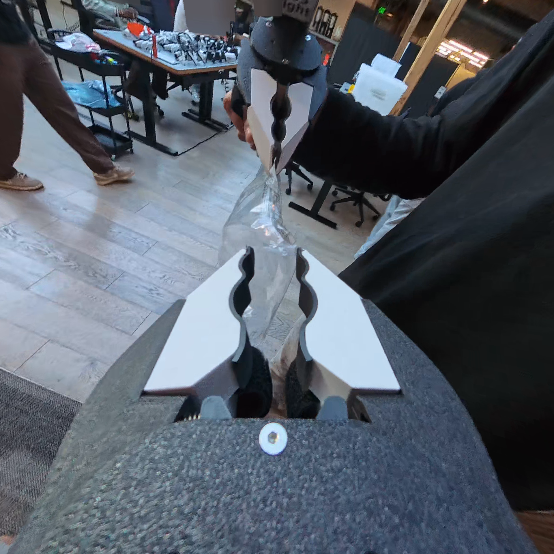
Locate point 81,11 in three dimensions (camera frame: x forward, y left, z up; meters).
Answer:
(2.110, 1.777, 2.411)

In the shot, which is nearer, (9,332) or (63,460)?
(63,460)

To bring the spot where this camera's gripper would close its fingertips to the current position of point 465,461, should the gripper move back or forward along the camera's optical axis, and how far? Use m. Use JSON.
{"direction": "back", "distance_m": 0.103}

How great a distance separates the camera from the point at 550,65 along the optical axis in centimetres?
23.7

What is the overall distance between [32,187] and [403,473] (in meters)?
2.442

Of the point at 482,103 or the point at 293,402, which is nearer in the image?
the point at 482,103

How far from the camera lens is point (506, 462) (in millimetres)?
208

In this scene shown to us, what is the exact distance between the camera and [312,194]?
2843 mm

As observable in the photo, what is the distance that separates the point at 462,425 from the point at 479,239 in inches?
9.63

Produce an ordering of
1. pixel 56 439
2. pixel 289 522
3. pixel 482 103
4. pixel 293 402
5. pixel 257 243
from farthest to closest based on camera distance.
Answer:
pixel 56 439, pixel 293 402, pixel 482 103, pixel 257 243, pixel 289 522

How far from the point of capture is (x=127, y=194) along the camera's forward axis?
6.233 ft

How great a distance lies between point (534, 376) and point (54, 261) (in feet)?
6.337

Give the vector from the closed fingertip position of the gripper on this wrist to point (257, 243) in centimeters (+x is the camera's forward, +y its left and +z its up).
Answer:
(1.0, 1.4, 0.9)

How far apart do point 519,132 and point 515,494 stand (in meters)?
0.343

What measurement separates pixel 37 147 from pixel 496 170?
295.5 centimetres

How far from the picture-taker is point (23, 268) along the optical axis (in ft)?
4.243

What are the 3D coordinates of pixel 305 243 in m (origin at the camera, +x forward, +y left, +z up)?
(2.191, -0.268, 0.317)

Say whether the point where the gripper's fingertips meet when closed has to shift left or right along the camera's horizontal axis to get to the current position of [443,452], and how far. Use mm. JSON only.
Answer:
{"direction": "right", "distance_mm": 36}

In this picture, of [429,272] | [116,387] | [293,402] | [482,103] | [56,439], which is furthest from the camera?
[56,439]

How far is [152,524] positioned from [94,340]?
4.847ft

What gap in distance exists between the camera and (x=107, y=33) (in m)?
1.904

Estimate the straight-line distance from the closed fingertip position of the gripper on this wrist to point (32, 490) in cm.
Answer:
135.0

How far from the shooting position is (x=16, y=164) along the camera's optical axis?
1752 millimetres

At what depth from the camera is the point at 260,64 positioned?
224mm

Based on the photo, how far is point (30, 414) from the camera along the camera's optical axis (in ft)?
3.099

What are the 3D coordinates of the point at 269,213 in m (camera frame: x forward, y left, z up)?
(0.164, 0.005, 0.045)
